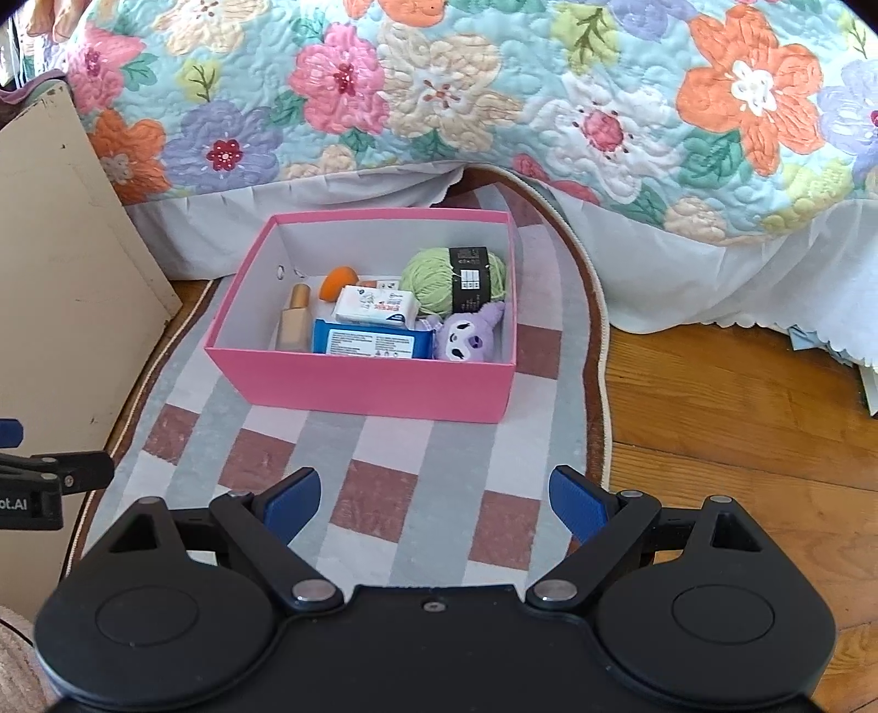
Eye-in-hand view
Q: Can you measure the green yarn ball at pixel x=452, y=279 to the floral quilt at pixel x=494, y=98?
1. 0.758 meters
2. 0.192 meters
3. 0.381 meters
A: 2. 0.192 meters
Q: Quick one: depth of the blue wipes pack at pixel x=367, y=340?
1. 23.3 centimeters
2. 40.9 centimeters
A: 2. 40.9 centimeters
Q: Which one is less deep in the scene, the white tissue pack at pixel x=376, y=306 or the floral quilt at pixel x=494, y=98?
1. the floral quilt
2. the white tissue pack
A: 1. the floral quilt
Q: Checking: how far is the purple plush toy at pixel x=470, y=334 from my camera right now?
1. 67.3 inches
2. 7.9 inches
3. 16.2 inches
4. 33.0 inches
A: 3. 16.2 inches
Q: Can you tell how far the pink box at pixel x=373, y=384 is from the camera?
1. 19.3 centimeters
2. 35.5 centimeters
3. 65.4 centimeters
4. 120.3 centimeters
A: 2. 35.5 centimeters
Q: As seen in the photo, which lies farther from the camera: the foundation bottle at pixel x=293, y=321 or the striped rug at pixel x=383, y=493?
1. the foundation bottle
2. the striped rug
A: 1. the foundation bottle
